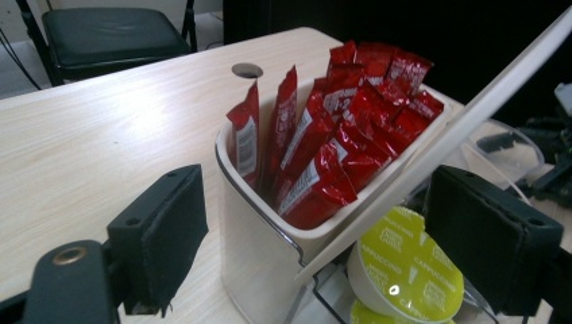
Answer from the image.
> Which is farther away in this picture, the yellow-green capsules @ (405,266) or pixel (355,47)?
Pixel (355,47)
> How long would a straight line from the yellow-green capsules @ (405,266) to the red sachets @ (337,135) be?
~6.6 cm
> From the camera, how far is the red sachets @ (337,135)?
~13.5 cm
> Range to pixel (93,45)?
~86.8 cm
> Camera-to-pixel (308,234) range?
~10.9 cm
